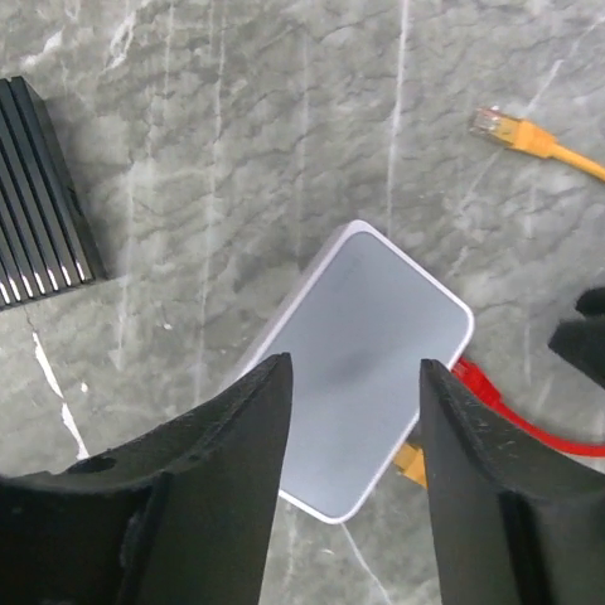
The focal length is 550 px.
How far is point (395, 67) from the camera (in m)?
0.234
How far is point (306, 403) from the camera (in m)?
0.206
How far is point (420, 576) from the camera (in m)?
0.253
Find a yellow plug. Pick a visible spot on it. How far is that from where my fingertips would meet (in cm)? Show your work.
Where the fingertips would meet: at (354, 370), depth ≈ 14.9 cm
Yellow plug: at (509, 131), depth ≈ 24.6 cm
Ahead = object depth - fingertip depth = 24.6 - 14.9 = 9.7 cm
Right of the fingertips ≈ 6.6 cm
Down from the fingertips ≈ -9.7 cm
Total distance = √(ahead² + right² + down²) = √(9.7² + 6.6² + (-9.7)²) = 15.2 cm
